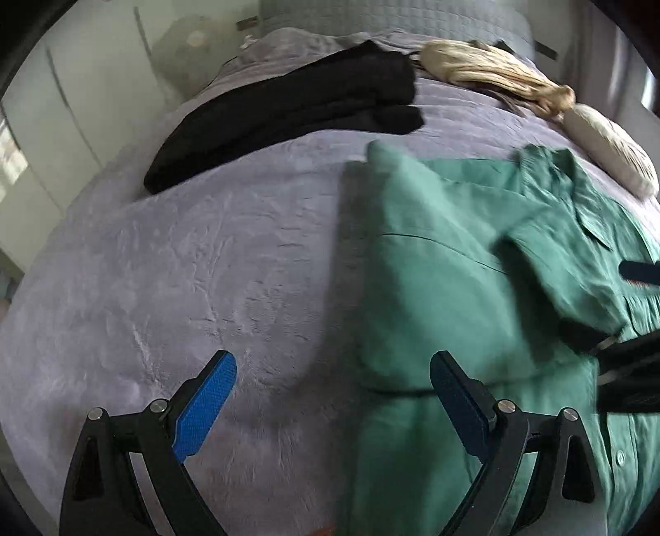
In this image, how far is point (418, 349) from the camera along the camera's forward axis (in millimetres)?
124

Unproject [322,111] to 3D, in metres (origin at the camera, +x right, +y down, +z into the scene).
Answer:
(-0.010, -0.213, 0.271)

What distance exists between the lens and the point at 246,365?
14.4 centimetres

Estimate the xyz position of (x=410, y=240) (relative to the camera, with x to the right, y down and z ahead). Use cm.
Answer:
(5.0, -2.4, 15.3)

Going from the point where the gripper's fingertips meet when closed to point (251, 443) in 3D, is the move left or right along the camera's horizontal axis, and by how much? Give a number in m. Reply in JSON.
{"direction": "left", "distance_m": 0.045}

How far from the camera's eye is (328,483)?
4.11 inches

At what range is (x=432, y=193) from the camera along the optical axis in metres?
0.181

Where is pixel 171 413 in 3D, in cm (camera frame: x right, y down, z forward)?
(-5.2, 4.4, 6.2)

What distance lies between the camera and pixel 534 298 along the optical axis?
0.426ft

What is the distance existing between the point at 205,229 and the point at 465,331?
0.220 metres

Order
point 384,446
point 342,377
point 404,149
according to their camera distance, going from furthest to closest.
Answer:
point 404,149
point 342,377
point 384,446

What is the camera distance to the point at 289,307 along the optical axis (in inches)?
6.37

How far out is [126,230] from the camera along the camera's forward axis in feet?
0.748

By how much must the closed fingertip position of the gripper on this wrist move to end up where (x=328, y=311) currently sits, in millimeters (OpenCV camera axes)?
(-1, -14, 27)

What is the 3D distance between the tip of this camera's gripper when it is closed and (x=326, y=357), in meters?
0.017

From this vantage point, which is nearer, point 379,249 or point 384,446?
point 384,446

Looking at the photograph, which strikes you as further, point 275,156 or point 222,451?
point 275,156

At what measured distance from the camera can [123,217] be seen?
0.802 feet

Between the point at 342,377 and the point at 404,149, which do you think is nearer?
the point at 342,377

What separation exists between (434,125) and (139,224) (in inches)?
16.63

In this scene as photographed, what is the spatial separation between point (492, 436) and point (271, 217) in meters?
0.206

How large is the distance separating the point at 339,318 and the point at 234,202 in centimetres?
15.2

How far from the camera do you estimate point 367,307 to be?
148 millimetres

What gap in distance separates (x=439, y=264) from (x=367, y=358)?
7.0 cm

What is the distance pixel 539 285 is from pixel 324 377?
0.152 meters

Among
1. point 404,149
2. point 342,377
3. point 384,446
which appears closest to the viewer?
point 384,446

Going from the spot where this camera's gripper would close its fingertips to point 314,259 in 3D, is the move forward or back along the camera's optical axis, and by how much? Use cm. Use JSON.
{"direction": "forward", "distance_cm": 4.9}
